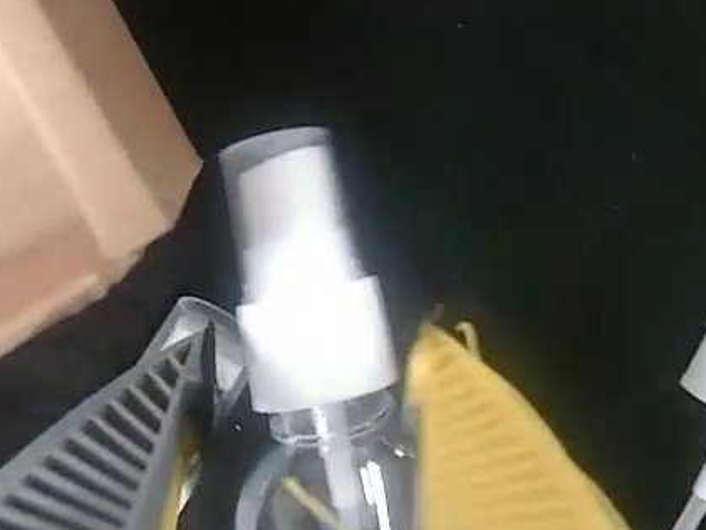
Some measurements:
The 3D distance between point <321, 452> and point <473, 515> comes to 0.029 metres.
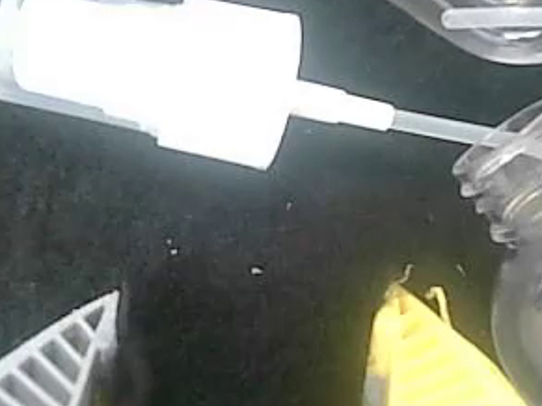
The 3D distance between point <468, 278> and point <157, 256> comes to 0.056 metres.
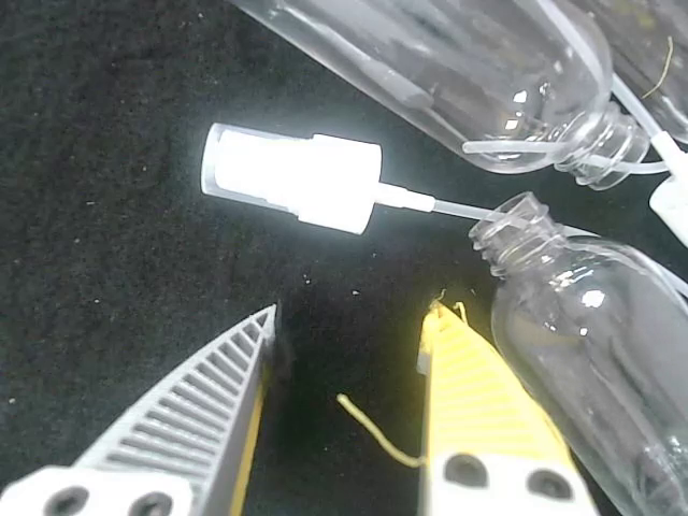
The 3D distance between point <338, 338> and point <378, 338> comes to 0.013 metres.
